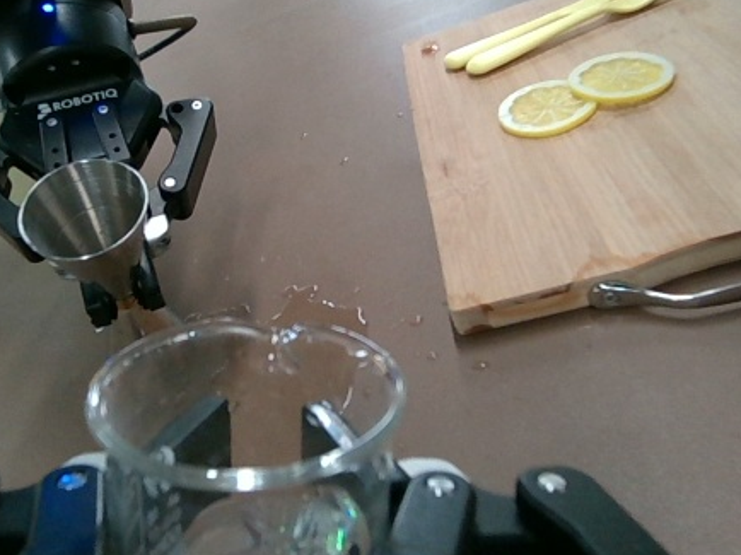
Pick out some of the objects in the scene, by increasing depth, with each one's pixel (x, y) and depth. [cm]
- lemon slice: [629, 77]; 38.5 cm
- lemon slice: [548, 108]; 39.4 cm

